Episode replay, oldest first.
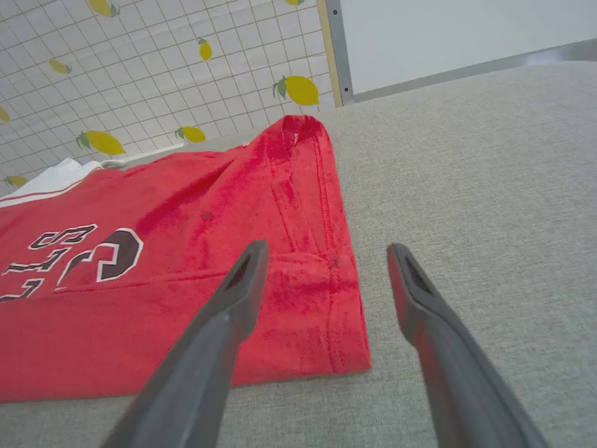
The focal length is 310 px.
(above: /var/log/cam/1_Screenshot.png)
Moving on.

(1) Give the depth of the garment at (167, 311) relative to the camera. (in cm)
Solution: 20.3 centimeters
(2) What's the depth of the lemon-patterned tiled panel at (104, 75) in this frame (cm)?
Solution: 79.7 centimeters
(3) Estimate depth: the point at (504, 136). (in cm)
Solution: 25.3 centimeters
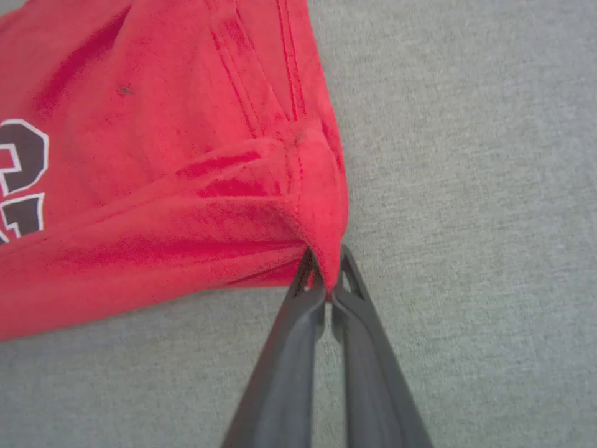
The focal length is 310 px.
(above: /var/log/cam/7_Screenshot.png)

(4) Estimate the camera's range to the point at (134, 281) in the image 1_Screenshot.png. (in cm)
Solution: 22.3 centimeters
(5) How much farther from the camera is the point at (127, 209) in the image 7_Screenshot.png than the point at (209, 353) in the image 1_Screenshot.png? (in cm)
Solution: 7.4 centimeters
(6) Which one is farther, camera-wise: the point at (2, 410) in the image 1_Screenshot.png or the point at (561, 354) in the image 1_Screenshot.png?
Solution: the point at (2, 410) in the image 1_Screenshot.png
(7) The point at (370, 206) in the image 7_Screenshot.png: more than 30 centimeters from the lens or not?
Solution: nope
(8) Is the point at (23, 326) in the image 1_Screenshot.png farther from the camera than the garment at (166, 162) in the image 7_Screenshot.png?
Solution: yep
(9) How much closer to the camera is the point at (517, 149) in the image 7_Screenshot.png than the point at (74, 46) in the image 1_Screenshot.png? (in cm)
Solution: 61.3 centimeters
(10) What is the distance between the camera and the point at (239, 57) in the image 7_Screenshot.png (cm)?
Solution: 16.1 centimeters
